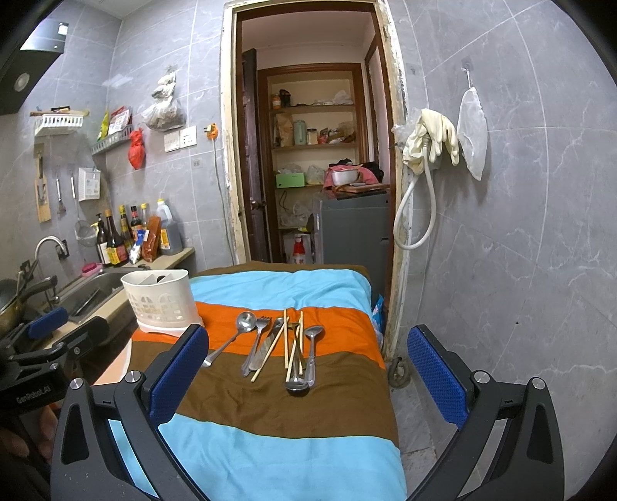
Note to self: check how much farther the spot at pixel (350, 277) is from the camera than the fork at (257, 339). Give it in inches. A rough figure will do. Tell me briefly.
By about 7 in.

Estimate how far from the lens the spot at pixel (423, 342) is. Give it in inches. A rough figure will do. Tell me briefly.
4 in or so.

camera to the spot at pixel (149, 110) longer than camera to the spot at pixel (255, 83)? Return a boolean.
False

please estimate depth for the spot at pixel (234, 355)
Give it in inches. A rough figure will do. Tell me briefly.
Around 15 in.

